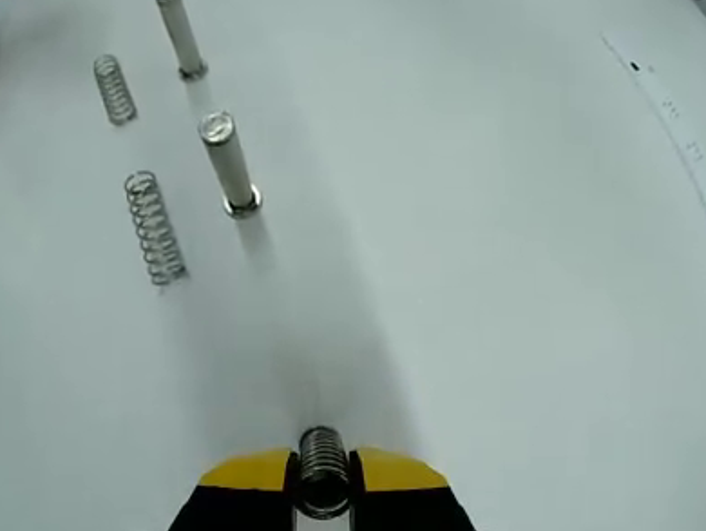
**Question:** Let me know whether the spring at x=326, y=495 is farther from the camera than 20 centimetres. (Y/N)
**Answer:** N

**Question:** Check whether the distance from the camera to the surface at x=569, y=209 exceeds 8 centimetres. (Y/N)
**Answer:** Y

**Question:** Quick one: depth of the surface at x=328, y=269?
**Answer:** 15.7 centimetres

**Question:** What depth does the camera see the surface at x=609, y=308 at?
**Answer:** 17.0 centimetres

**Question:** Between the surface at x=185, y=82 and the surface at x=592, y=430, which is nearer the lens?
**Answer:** the surface at x=592, y=430

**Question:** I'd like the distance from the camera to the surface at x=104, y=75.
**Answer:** 16.6 centimetres

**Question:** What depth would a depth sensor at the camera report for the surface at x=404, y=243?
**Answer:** 16.4 centimetres

